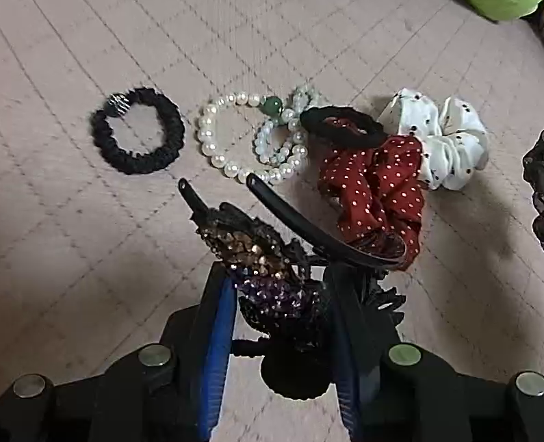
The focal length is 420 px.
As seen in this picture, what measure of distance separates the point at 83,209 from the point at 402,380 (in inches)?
6.98

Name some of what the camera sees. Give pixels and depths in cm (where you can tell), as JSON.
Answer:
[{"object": "black scrunchie", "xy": [135, 132], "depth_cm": 23.0}, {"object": "red dotted scrunchie", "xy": [373, 189]}, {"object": "white dotted scrunchie", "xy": [441, 134], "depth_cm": 30.9}]

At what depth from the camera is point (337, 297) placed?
0.345ft

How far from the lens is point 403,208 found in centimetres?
24.2

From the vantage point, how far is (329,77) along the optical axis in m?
0.312

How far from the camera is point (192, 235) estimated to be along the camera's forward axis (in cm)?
21.8

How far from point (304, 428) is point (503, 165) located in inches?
11.78

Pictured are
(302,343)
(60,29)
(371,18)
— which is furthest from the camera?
(371,18)

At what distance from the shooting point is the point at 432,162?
0.936ft

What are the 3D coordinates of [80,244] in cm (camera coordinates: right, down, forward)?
(-9.4, 1.4, 19.2)

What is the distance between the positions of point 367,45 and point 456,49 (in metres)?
0.138

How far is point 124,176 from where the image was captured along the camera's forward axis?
216 millimetres

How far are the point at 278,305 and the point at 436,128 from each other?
23.6 cm

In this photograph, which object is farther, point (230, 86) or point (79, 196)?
point (230, 86)

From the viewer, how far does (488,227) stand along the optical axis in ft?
1.006

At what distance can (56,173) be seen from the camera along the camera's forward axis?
0.658 feet

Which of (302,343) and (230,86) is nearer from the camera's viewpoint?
(302,343)

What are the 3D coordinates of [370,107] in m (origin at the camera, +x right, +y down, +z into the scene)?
(0.077, -0.088, 0.315)
